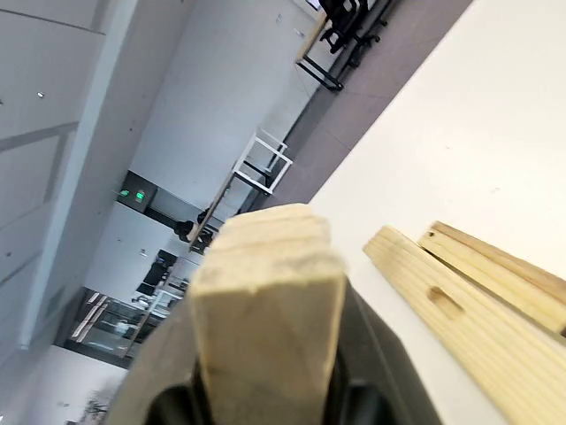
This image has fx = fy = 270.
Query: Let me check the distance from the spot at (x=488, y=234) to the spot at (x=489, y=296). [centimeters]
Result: ~5.3 cm.
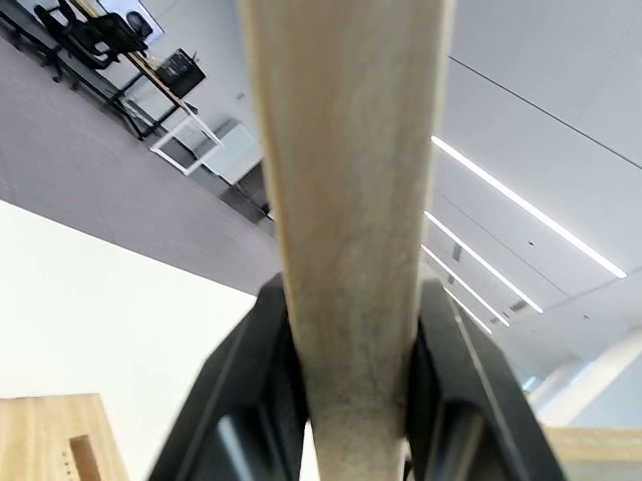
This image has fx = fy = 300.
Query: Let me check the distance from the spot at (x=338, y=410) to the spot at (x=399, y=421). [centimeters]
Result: ~1.4 cm.
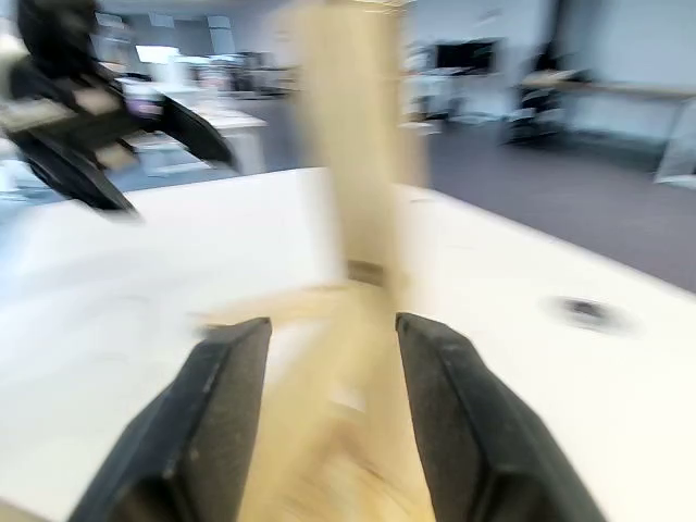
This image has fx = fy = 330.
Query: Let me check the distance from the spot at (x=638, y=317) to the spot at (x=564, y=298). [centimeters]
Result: ~6.8 cm.
